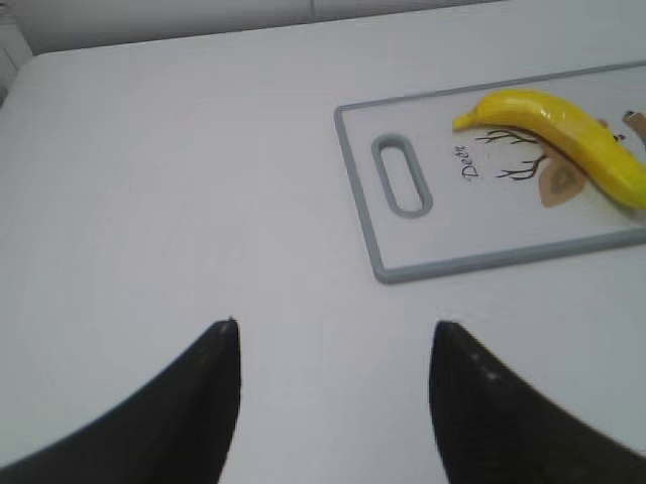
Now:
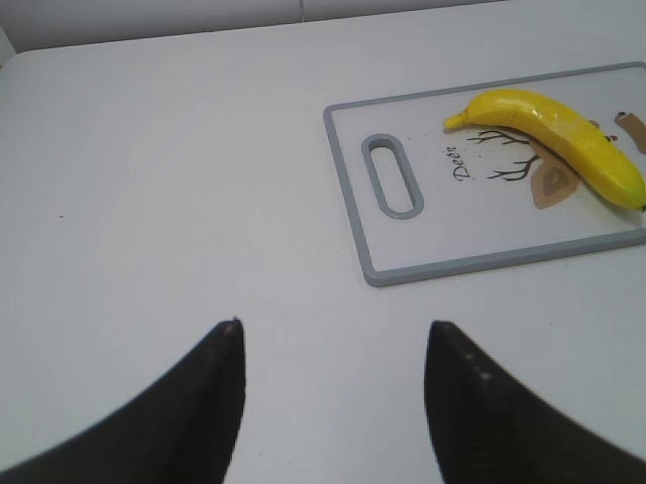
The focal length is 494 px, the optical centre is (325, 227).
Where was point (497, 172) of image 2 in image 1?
[505, 172]
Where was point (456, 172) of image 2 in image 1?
[465, 172]
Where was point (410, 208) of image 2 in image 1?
[419, 207]
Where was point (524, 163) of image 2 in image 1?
[532, 163]
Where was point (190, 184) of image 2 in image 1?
[204, 184]
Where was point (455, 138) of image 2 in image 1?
[464, 138]
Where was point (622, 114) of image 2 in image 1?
[630, 113]
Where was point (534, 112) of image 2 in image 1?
[542, 112]
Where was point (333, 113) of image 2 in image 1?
[343, 113]
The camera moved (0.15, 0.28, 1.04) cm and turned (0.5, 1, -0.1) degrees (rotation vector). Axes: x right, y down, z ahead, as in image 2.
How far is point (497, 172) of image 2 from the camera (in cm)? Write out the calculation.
Match in image 1: (505, 172)
Lens distortion: small
Without the rotation = (505, 172) rotated by (-0.5, -1, 0.1) degrees = (495, 177)
Parallax in y = 177 - 172 = 5 px, too small to triangulate
Estimated depth ≈ 45.5 cm
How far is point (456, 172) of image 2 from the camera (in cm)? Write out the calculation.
Match in image 1: (465, 172)
Lens distortion: small
Without the rotation = (465, 172) rotated by (-0.5, -1, 0.1) degrees = (456, 177)
Parallax in y = 177 - 172 = 5 px, too small to triangulate
Estimated depth ≈ 45.8 cm
